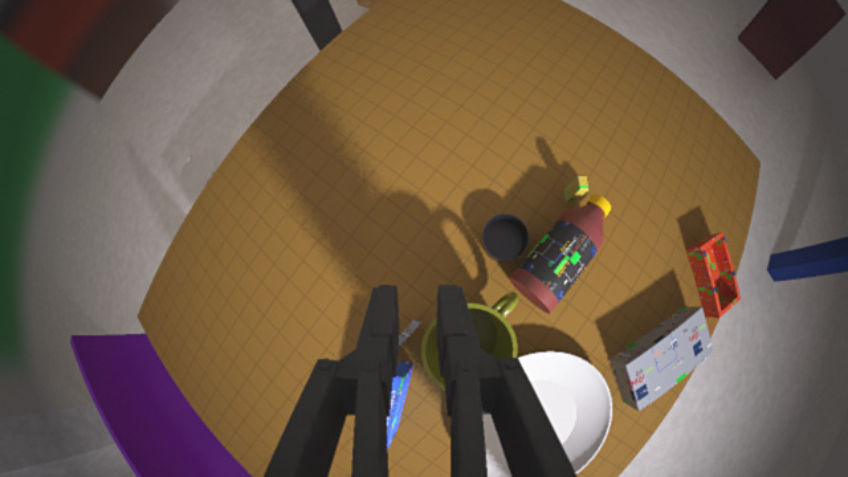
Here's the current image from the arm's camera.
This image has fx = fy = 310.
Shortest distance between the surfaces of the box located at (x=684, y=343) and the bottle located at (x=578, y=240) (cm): 11.9
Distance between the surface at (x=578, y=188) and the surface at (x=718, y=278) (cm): 30.2
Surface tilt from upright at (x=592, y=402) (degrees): 60
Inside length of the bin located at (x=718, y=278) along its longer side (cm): 9.7
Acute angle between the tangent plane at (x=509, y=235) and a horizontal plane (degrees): 0
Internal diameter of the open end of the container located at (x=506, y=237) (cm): 5.3
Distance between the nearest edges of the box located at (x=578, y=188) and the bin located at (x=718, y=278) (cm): 20.4
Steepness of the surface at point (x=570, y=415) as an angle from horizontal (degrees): 2
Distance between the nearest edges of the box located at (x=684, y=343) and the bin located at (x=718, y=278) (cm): 3.9
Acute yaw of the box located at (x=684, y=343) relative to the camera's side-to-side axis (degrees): 23
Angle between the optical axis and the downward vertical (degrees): 12
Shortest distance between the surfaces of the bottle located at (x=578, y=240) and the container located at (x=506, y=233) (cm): 0.6
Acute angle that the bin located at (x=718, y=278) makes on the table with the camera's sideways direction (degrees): 70
